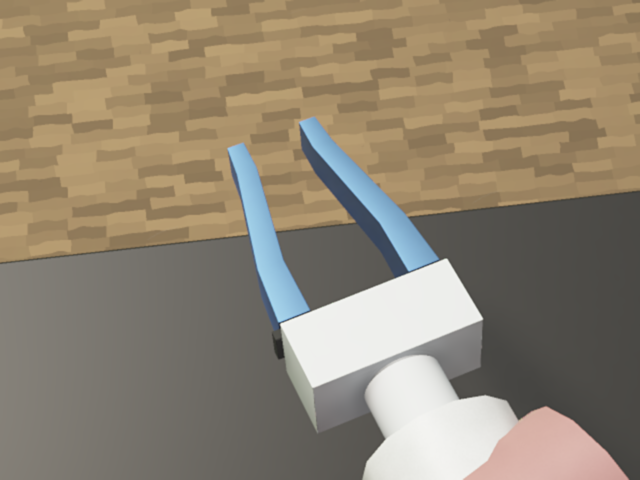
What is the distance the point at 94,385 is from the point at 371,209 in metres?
0.283

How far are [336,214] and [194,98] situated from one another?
0.756ft

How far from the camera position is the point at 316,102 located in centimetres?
196.5

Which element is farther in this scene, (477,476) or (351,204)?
(351,204)

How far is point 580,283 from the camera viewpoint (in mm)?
1074

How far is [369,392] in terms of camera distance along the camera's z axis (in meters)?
0.785

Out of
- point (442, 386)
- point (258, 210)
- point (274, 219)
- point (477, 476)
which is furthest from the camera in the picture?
point (274, 219)

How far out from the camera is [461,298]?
2.613 ft

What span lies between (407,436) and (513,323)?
337 mm

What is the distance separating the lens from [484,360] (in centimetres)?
105.2

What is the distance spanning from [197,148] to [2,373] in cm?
92.0

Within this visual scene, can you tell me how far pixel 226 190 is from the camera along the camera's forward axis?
6.287 ft

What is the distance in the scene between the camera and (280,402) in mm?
1037

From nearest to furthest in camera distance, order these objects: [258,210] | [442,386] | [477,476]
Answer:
[477,476]
[442,386]
[258,210]

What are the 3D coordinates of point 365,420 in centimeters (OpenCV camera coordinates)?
(2.9, 11.6, 103.4)

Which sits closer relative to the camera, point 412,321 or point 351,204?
point 412,321

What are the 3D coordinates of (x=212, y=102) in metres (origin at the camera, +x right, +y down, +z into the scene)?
(-0.131, -0.167, 1.962)

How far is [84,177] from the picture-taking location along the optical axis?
75.54 inches

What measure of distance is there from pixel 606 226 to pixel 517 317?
0.092 meters

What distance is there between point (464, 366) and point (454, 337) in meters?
0.032

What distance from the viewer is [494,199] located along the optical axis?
192.0 centimetres

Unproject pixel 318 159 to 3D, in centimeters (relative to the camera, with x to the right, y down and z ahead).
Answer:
(-0.1, -4.4, 87.4)
